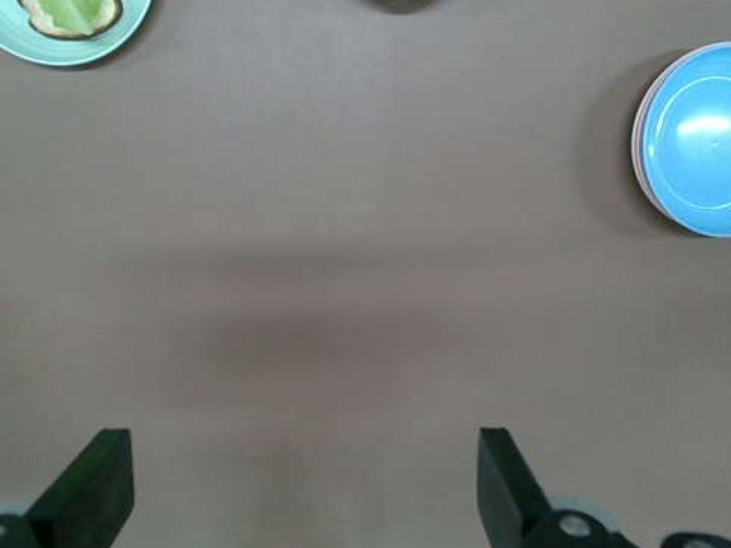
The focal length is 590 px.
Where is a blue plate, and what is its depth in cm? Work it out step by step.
Location: (730, 118)
Edges: (728, 43), (728, 235)
Span in pixels = 235 − 43 = 192 px
True span ≈ 19.8 cm
Depth = focal length × true span / span in pixels = 590 × 19.8 / 192 = 60.8 cm
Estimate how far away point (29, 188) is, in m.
0.618
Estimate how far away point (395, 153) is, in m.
0.623
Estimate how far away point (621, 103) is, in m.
0.621
